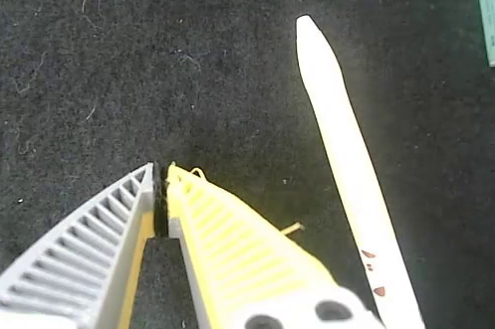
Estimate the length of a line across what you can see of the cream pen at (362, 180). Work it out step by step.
Actual size ≈ 1.3 cm
Edges: (338, 188), (376, 176)
Size in the image = √((376 − 338)² + (188 − 176)²) = 40 px
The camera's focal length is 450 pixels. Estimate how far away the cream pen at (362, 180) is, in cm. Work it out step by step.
Distance = focal length × actual size / size in the image = 450 × 1.3 / 40 = 14.6 cm
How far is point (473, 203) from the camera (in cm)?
16.1
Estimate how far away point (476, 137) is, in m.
0.164
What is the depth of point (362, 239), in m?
0.142
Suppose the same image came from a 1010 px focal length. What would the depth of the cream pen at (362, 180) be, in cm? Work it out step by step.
Distance = focal length × actual size / size in the image = 1010 × 1.3 / 40 = 32.8 cm
